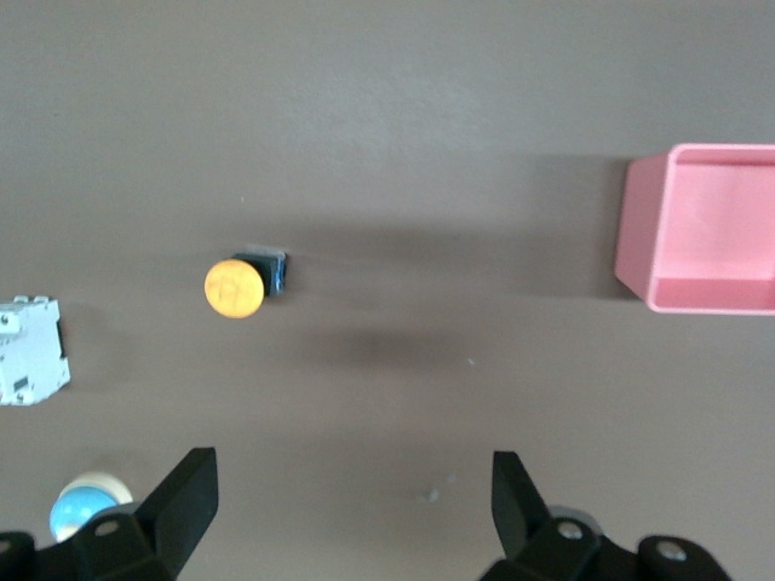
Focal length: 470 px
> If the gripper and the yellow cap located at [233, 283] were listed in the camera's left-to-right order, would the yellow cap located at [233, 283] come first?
yes
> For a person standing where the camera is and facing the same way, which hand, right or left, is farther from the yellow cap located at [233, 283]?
right
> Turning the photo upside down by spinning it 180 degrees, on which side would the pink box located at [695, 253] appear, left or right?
left
